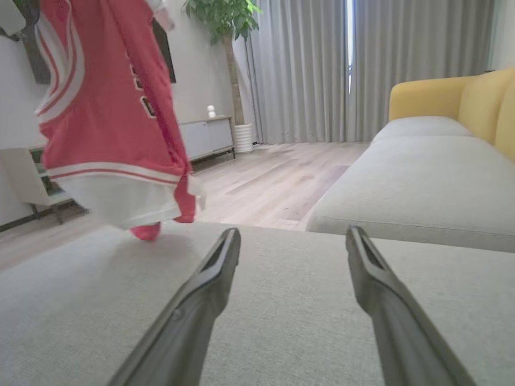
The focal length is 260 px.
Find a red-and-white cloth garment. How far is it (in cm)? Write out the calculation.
Location: (107, 107)
Opposite edges: (40, 130), (174, 106)
Size in the image = sqrt((174 - 40)**2 + (130 - 106)**2) = 136 px
Actual size ~ 15.9 cm
Distance from the camera = focal length * actual size / size in the image = 260 * 15.9 / 136 = 30.4 cm
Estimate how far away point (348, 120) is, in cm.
353.0
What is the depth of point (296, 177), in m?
2.18
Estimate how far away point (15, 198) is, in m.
1.70
